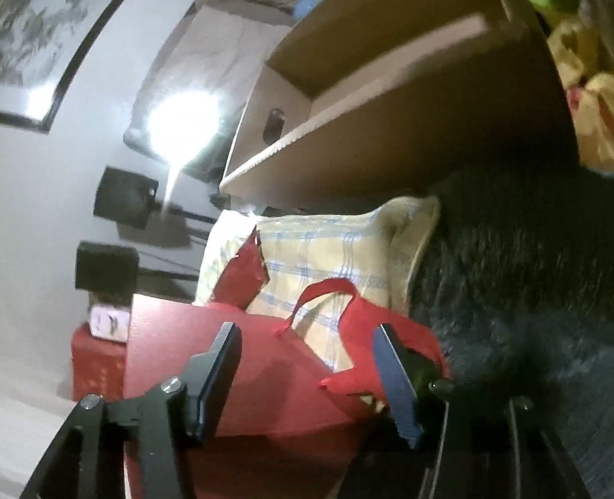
Compute the depth of the spot at (170, 80) in camera coordinates.
87.7 cm
What is the depth separation between the spot at (325, 80) and the spot at (173, 98), the farther of the two?
48.0 cm
The spot at (173, 98) is how far from the spot at (325, 80)?
76.2 cm
Estimate how far from the lens the spot at (140, 231) is.
104.8 cm
the depth at the spot at (103, 166)?
95.4 cm
Need the farther of the spot at (315, 66) and the spot at (165, 40) from the camera.
The spot at (165, 40)
In three-dimensional space, how far apart are the spot at (165, 40) and the spot at (170, 80)?
47.0 cm
